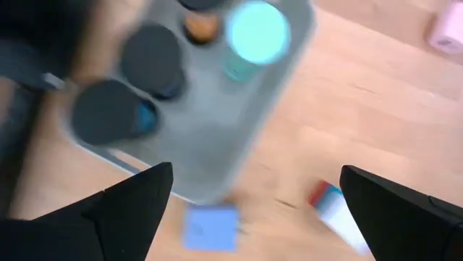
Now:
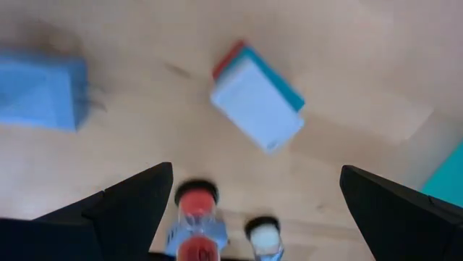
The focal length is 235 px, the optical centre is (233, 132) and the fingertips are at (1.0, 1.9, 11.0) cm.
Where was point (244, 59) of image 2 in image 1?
[334, 194]
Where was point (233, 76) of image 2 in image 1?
[332, 205]
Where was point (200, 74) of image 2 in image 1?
[301, 205]
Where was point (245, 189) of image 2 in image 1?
out of view
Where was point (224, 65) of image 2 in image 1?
[317, 197]
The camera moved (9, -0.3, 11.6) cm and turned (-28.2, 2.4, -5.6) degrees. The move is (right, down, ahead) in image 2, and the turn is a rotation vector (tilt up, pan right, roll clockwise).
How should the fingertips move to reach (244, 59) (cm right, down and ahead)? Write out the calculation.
Match in image 1: (334, 194)
Lens distortion: small
Without the rotation = (334, 194) rotated by (28.2, -2.4, 5.6) degrees = (320, 85)
Parallax in x = 320 − 244 = 76 px
Pixels from centre = 320 − 233 = 87 px
Depth = (focal length × move right − pixels from centre × move ahead) / parallax = (235 × 9 − 87 × 11.6) / 76 = (2115 − 1009.2) / 76 = 1105.8 / 76 = 14.5 cm
Right of the camera = (x − centre x) × depth / focal length = (244 − 233) × 14.5 / 235 = 0.7 cm
Down from the camera = (y − centre y) × depth / focal length = (59 − 132) × 14.5 / 235 = -4.5 cm
Offset = (right, down, depth) − fingertips = (0.7, -4.5, 14.5) − (1.0, 1.9, 11.0) = (-0.3, -6.4, 3.5) cm
If I closed now, would that point be between the fingertips? no
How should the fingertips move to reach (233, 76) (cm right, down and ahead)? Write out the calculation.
Match in image 1: (332, 205)
Lens distortion: small
Without the rotation = (332, 205) rotated by (28.2, -2.4, 5.6) degrees = (316, 95)
Parallax in x = 316 − 233 = 83 px
Pixels from centre = 316 − 233 = 83 px
Depth = (focal length × move right − pixels from centre × move ahead) / parallax = (235 × 9 − 83 × 11.6) / 83 = (2115 − 962.8) / 83 = 1152.2 / 83 = 13.9 cm
Right of the camera = (x − centre x) × depth / focal length = (233 − 233) × 13.9 / 235 = 0.0 cm
Down from the camera = (y − centre y) × depth / focal length = (76 − 132) × 13.9 / 235 = -3.3 cm
Offset = (right, down, depth) − fingertips = (0.0, -3.3, 13.9) − (1.0, 1.9, 11.0) = (-1.0, -5.2, 2.9) cm
If I closed now, would that point be between the fingertips? no
